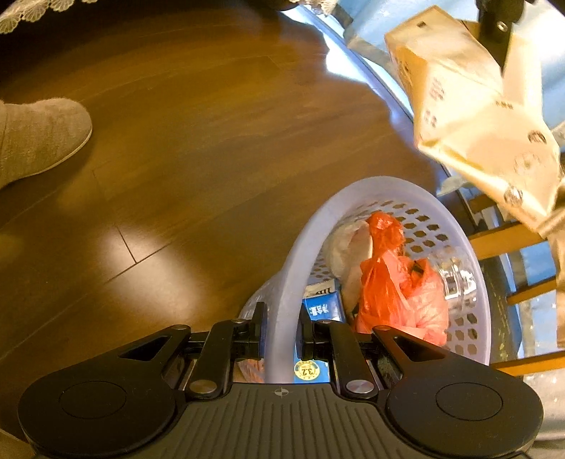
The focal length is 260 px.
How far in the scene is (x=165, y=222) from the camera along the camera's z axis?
0.971ft

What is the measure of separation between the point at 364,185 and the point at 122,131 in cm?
33.7

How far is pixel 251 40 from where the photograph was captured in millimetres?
503

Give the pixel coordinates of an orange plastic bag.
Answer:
(396, 284)

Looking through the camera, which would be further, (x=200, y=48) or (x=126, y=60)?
(x=200, y=48)

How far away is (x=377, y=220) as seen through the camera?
0.144m

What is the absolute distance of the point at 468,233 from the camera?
0.624 meters

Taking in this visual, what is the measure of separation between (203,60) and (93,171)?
0.296 m

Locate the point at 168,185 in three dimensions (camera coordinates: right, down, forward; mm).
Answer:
(-143, -57, 313)

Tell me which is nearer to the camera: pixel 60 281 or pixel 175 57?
pixel 60 281

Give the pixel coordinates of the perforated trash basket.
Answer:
[386,198]

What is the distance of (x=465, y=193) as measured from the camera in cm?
67.8

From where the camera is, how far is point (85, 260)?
0.784 ft

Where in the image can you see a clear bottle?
(457, 273)

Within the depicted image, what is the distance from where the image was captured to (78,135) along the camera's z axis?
0.261 metres

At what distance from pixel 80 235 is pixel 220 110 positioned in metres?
0.275

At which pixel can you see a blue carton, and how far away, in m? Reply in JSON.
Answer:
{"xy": [323, 305], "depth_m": 0.145}

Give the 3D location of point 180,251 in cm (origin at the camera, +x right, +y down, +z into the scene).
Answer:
(-11.7, 2.4, 29.2)

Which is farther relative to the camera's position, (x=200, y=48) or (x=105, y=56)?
(x=200, y=48)

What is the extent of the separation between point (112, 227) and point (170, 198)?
0.266 ft

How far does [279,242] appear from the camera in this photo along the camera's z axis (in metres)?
0.350
